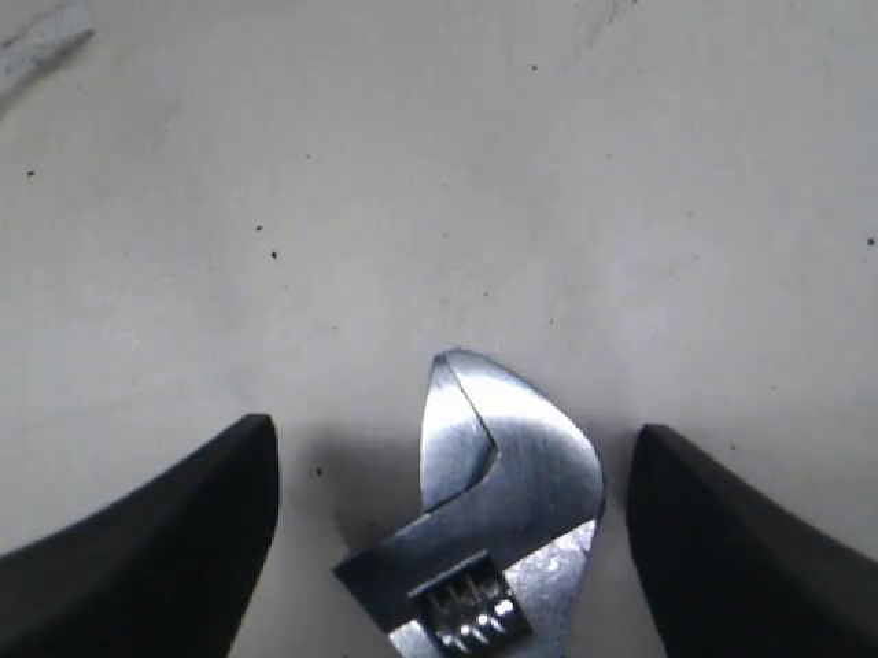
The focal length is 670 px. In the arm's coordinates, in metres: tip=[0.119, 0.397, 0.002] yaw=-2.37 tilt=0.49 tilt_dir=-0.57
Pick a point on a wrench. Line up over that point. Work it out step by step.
Wrench: pixel (511, 514)
Spot straight below the gripper: (446, 490)
Error right in the image ≈ 0.011 m
Error up in the image ≈ -0.003 m
Image right, in the arm's axes = (cos(yaw), sin(yaw)) = (cos(-2.37), sin(-2.37)) = (-0.717, -0.697)
Image up, in the arm's axes = (-sin(yaw), cos(yaw)) = (0.697, -0.717)
Move = error right × image right + error up × image up = 0.011 × (-0.717, -0.697) + (-0.003) × (0.697, -0.717) = (-0.010, -0.006) m
New position = tip + move = (0.119, 0.397) + (-0.010, -0.006) = (0.109, 0.391) m
Length of the move = √((-0.010)² + (-0.006)²) = 0.012 m
Lined up to begin with (within 0.02 m)? 0.012 < 0.02, so yes
